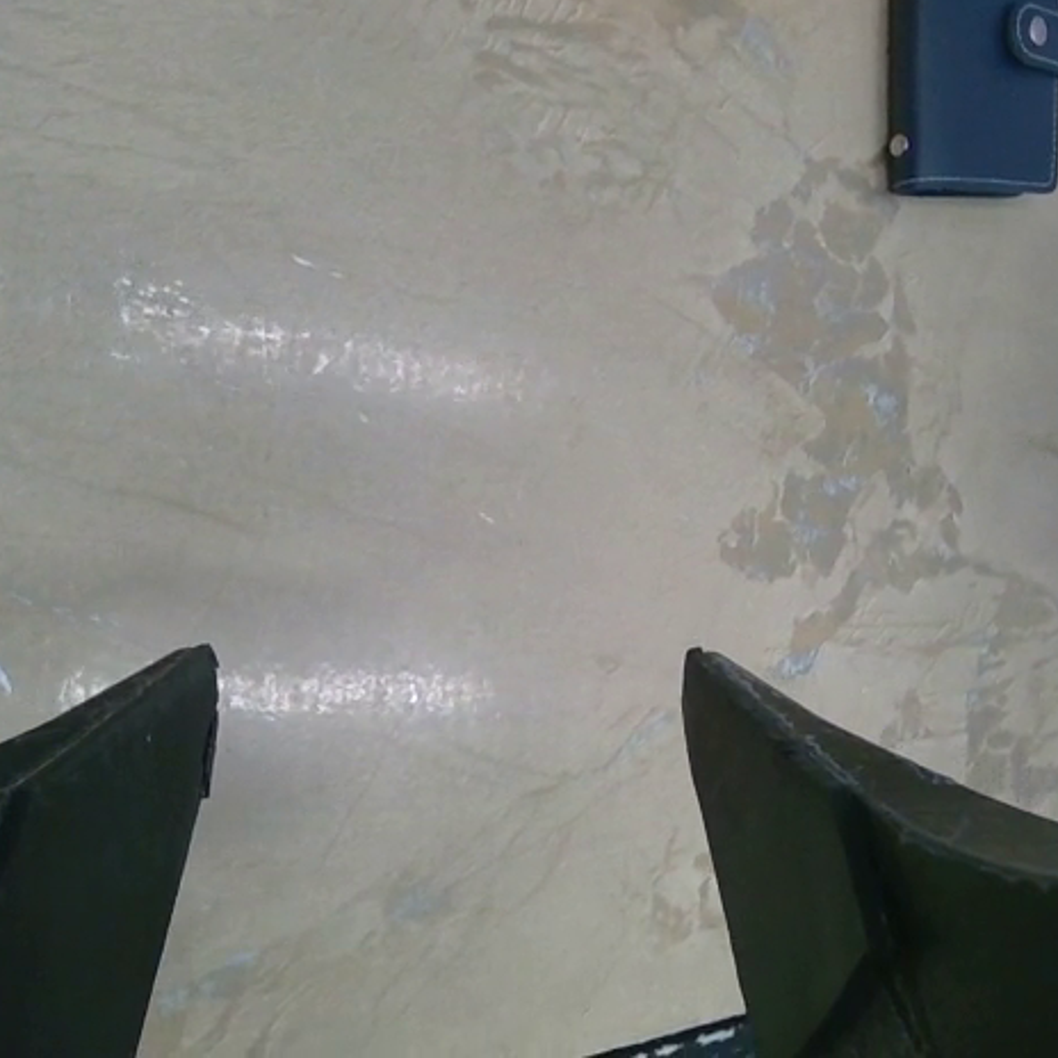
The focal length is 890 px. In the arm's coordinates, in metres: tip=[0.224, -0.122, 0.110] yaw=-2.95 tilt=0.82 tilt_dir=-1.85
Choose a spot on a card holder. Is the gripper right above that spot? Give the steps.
Card holder: at (979, 30)
Going straight down, the gripper lands at: (295, 566)
Offset right in the image ~ 0.232 m
Offset up in the image ~ 0.172 m
Image right, in the arm's axes = (cos(yaw), sin(yaw)) = (cos(-2.95), sin(-2.95)) = (-0.982, -0.190)
Image up, in the arm's axes = (-sin(yaw), cos(yaw)) = (0.190, -0.982)
Move = offset right * image right + offset up * image up = 0.232 * (-0.982, -0.190) + 0.172 * (0.190, -0.982) = (-0.195, -0.213) m
Target = tip + move = (0.224, -0.122) + (-0.195, -0.213) = (0.029, -0.335) m
Length of the move = sqrt((-0.195)**2 + (-0.213)**2) = 0.289 m
Lined up (within 0.02 m)? 0.289 >= 0.02, so no
